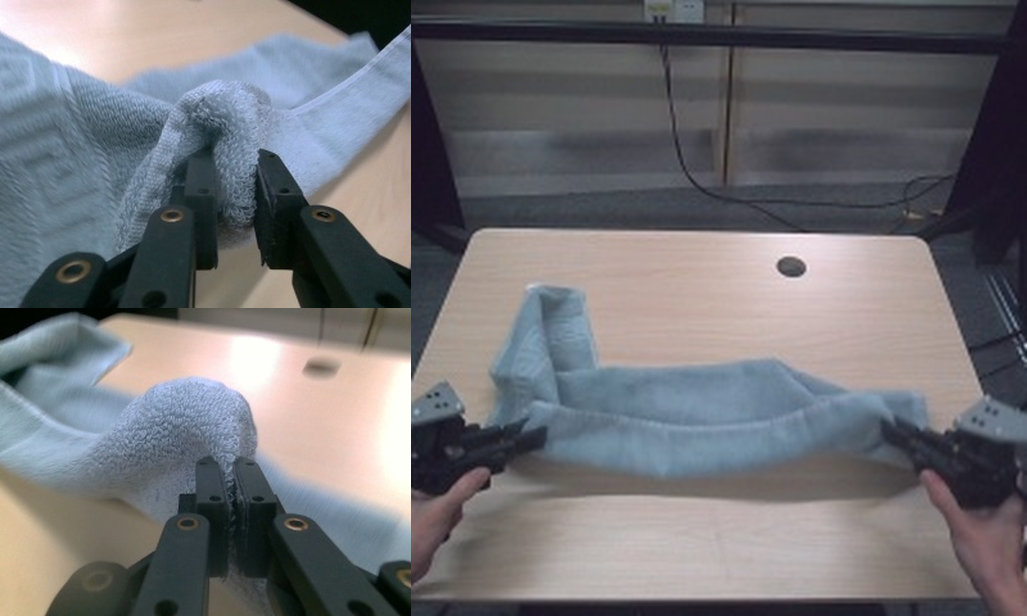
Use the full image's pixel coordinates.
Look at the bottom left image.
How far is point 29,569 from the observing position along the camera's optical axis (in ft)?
0.73

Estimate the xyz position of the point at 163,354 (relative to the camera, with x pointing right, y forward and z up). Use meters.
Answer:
(-0.075, 0.496, 0.192)

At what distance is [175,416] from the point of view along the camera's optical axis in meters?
0.14

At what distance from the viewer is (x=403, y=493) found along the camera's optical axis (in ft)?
0.80

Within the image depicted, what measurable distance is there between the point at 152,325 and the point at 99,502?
0.49 m

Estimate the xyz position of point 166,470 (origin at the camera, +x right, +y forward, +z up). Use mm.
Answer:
(-22, 159, -5)

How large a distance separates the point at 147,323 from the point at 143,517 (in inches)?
21.10

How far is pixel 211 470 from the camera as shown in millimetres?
98

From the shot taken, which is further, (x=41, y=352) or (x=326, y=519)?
(x=41, y=352)

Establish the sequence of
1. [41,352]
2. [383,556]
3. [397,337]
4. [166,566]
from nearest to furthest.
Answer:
[166,566]
[383,556]
[41,352]
[397,337]

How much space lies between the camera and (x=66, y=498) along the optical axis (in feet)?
0.90

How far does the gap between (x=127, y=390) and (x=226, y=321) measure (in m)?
1.44

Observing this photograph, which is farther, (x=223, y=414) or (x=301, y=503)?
(x=301, y=503)

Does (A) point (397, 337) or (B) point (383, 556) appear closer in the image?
(B) point (383, 556)

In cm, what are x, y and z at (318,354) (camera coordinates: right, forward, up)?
(17.8, 44.3, 17.0)

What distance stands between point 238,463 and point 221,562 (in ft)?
0.12

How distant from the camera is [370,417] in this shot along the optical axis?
321 millimetres

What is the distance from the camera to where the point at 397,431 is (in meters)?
0.30

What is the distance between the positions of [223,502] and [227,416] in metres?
0.06

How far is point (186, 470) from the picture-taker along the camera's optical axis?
5.80 inches

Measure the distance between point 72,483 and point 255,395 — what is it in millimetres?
259

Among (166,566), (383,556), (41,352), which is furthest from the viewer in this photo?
(41,352)

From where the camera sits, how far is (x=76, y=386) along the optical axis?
0.35m
